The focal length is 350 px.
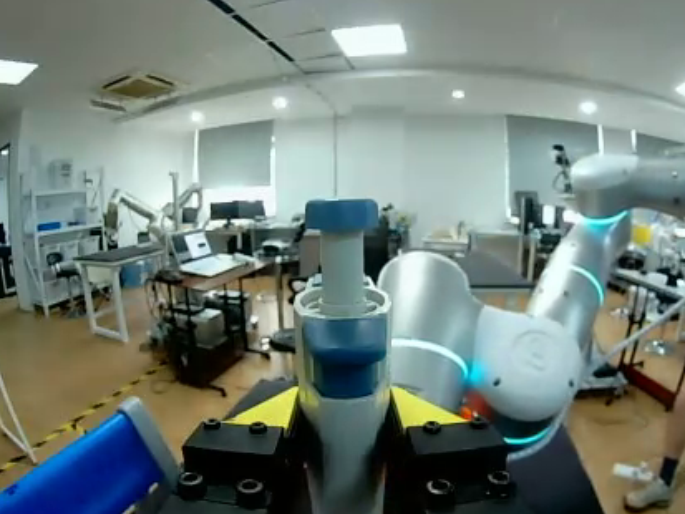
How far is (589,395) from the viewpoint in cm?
174.0

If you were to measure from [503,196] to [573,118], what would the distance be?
173.8 centimetres

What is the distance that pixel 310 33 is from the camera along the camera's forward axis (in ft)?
8.496

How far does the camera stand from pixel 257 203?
5.663 metres

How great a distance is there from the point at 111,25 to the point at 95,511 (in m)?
2.998

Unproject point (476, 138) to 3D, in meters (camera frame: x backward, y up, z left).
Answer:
(-4.823, 1.786, -2.020)

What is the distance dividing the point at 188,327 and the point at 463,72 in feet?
11.514

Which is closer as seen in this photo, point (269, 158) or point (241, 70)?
point (241, 70)

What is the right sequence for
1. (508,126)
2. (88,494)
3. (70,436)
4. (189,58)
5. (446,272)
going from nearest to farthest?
1. (88,494)
2. (446,272)
3. (70,436)
4. (189,58)
5. (508,126)

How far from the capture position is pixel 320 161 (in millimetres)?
5410

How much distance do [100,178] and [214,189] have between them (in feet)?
7.317

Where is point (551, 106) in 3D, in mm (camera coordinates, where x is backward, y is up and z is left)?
(-3860, 2044, -2836)

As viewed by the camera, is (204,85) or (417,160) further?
(417,160)

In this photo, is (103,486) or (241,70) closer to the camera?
(103,486)

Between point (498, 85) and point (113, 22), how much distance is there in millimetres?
3858

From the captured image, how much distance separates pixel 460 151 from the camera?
193.15 inches

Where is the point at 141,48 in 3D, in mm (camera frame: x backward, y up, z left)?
(-2349, 1854, 1780)

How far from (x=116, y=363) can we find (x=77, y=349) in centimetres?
60.2

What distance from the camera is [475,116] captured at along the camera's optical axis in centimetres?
476.0

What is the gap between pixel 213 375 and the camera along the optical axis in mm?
2215

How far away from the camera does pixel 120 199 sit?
89.34 inches

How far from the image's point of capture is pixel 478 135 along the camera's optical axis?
4806 millimetres

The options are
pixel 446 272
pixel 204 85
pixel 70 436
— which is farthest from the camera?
pixel 204 85
